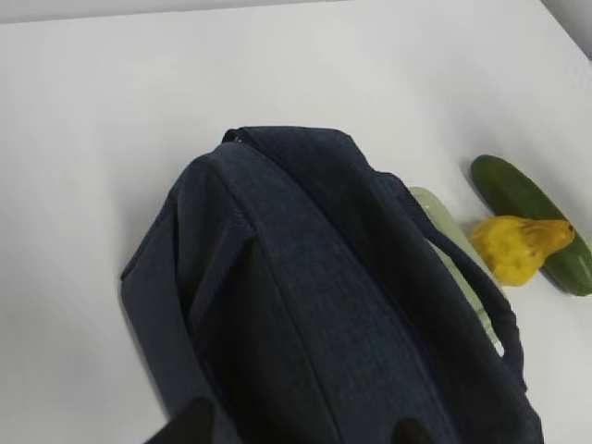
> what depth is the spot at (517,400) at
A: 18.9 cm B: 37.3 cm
A
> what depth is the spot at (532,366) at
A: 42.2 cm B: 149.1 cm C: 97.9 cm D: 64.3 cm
A
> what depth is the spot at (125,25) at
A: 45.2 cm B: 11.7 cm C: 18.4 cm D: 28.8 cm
A
